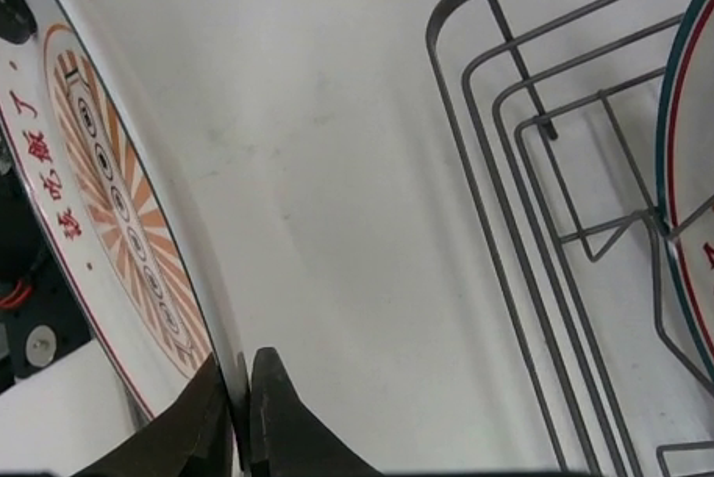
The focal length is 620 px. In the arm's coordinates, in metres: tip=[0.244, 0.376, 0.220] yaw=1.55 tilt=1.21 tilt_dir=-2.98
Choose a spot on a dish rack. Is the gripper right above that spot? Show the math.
Dish rack: pixel (552, 121)
Where the gripper would land: (428, 416)
Gap right in the image ≈ 0.078 m
Gap up in the image ≈ 0.144 m
Image right, in the arm's axes = (cos(yaw), sin(yaw)) = (cos(1.55), sin(1.55)) = (0.021, 1.000)
Image up, in the arm's axes = (-sin(yaw), cos(yaw)) = (-1.000, 0.021)
Move = gap right · image right + gap up · image up = 0.078 · (0.021, 1.000) + 0.144 · (-1.000, 0.021) = (-0.142, 0.081) m
Goal = tip + move = (0.244, 0.376) + (-0.142, 0.081) = (0.102, 0.457) m
Distance to move = √((-0.142)² + 0.081²) = 0.163 m
Lined up (within 0.02 m)? 0.163 ≥ 0.02, so no
